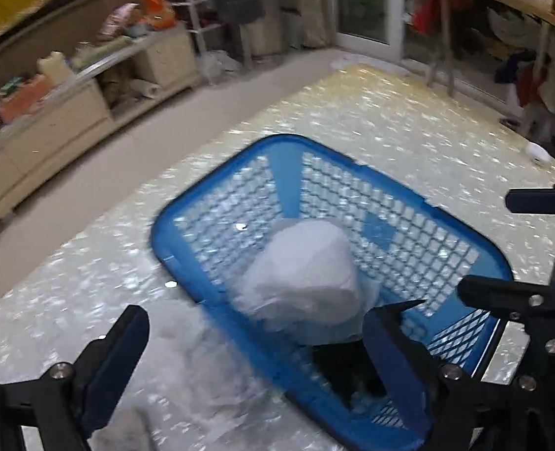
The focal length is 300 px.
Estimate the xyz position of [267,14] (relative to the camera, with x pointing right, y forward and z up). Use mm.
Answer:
(-33, 1541, 1306)

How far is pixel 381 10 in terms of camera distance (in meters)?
1.515

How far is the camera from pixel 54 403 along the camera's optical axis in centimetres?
4.9

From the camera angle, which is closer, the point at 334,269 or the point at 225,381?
the point at 334,269

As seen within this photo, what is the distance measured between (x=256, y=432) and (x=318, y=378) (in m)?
0.079

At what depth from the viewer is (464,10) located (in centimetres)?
58.8

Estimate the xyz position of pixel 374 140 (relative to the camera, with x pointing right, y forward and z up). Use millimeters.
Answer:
(164, 476, 142)

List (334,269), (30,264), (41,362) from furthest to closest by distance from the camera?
(30,264), (41,362), (334,269)

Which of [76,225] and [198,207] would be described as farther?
[76,225]

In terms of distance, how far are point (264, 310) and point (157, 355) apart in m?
0.156

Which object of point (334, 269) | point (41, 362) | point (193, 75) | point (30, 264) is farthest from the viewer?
point (193, 75)

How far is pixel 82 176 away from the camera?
1.202m

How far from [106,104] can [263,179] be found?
60.12 inches

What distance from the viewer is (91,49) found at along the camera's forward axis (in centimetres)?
106.9

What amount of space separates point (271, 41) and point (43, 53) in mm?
1376

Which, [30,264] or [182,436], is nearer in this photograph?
[182,436]

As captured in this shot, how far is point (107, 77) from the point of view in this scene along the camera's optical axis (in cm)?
131.2

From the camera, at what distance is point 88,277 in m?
0.361

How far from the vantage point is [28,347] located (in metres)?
0.290

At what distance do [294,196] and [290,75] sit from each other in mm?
1519

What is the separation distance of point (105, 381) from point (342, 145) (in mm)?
468

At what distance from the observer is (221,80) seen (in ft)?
5.293

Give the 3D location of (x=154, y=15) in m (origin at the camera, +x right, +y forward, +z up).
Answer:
(-0.599, 1.159, 1.071)
